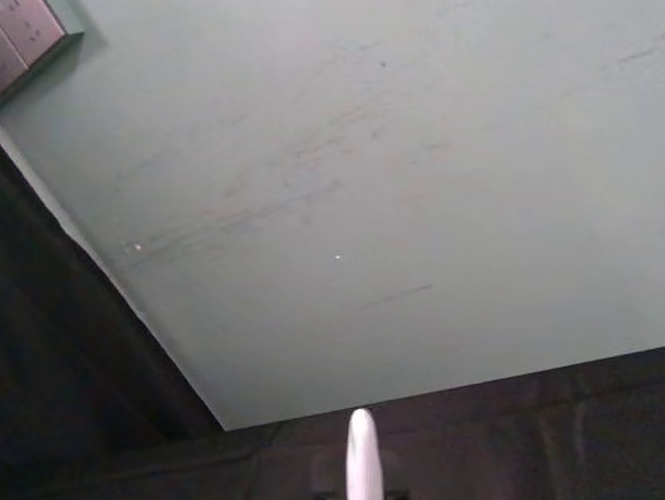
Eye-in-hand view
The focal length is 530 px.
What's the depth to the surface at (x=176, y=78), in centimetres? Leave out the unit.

73.0

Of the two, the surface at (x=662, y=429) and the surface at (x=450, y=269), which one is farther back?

surface at (x=450, y=269)

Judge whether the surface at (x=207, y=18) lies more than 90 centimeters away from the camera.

Nope

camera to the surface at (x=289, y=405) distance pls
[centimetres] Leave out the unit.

96.3

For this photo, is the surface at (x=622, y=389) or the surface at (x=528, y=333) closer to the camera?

surface at (x=622, y=389)

